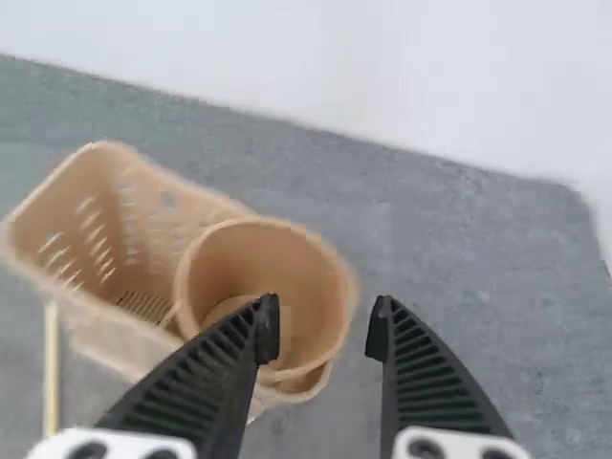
**Question:** For this image, determine the depth of the point at (80, 444). Use mm. Roughly is fine. Answer in JSON.
**Answer:** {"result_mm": 71}

**Question:** Depth estimate for the beige basket at pixel (87, 211), please. Use mm. Roughly is fine. Answer in JSON.
**Answer:** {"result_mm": 234}

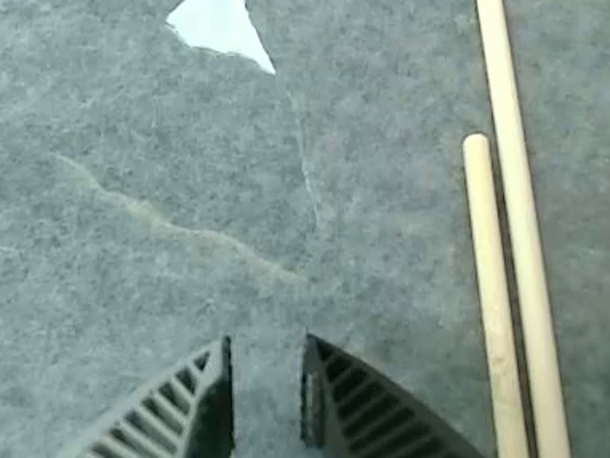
**Question:** For this image, determine the depth of the point at (132, 431). Use mm. Roughly is fine. Answer in JSON.
**Answer:** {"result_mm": 102}

**Question:** Depth estimate for the grey mat at pixel (23, 258), please. Use mm. Roughly is fine. Answer in JSON.
**Answer:** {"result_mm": 163}

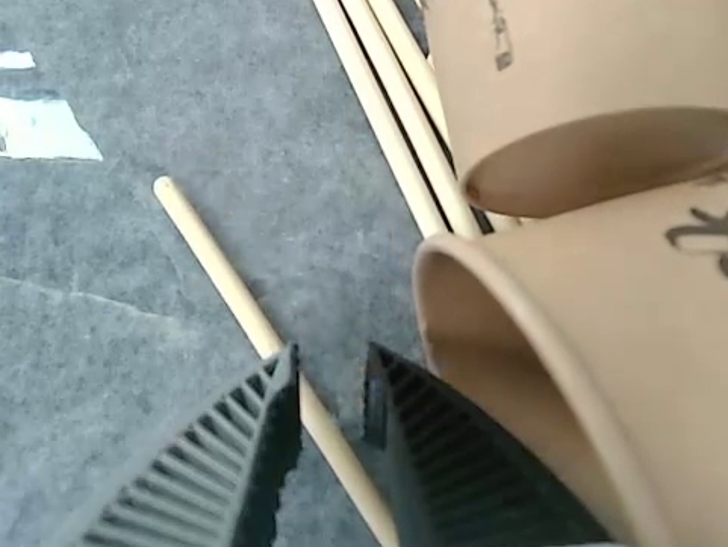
**Question:** For this image, determine the depth of the point at (539, 534). Use mm. Roughly is fine. Answer in JSON.
**Answer:** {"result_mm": 74}

**Question:** Depth estimate for the point at (345, 162), please. Use mm. Roughly is fine. Answer in JSON.
**Answer:** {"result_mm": 161}

